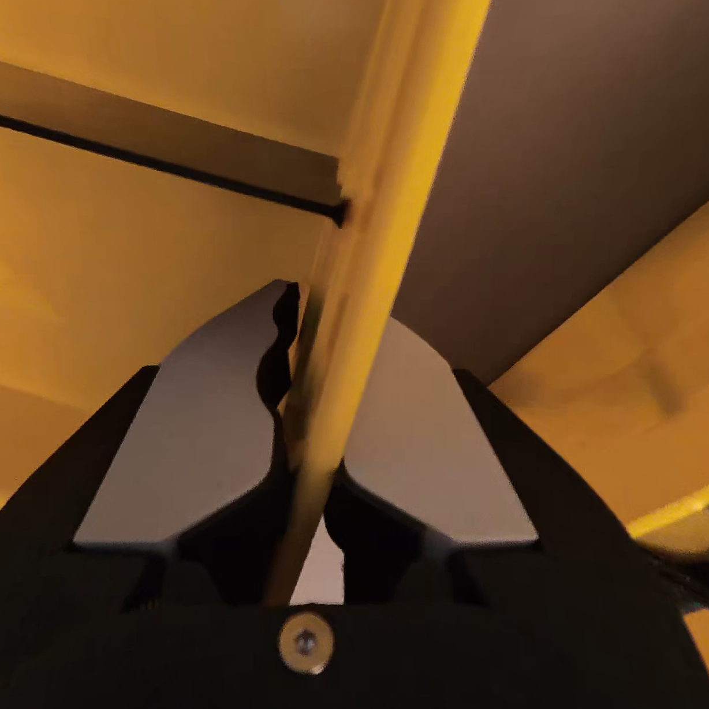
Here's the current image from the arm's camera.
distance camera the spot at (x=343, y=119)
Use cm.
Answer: It's about 14.1 cm away.
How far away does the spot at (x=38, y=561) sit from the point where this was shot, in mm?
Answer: Around 61 mm.
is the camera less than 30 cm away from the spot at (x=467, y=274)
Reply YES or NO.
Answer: YES
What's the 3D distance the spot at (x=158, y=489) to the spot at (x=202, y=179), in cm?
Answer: Looks like 6.3 cm.
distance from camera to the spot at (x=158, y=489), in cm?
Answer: Approximately 7.1 cm.
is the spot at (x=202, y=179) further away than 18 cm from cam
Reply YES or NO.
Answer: NO
